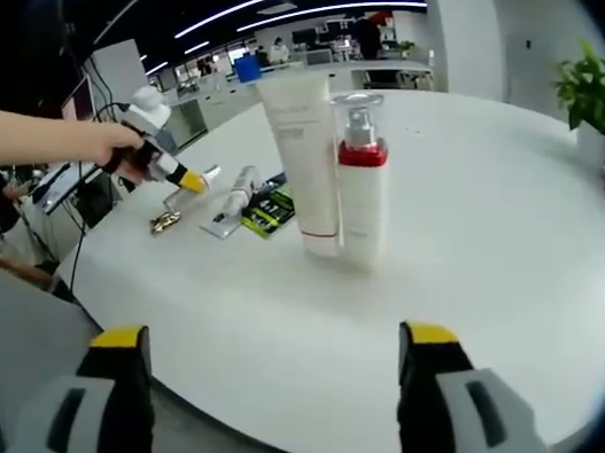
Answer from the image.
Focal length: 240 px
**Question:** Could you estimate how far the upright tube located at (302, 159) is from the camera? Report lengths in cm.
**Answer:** 19.7 centimeters

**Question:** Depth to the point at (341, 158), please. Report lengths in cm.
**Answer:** 17.5 centimeters

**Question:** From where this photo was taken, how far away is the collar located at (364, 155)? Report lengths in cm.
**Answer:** 16.5 centimeters

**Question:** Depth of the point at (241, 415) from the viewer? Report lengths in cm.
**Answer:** 14.7 centimeters

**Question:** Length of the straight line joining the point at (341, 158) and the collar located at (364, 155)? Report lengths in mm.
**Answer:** 18 millimeters

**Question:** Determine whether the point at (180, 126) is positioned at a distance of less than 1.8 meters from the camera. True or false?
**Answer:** false

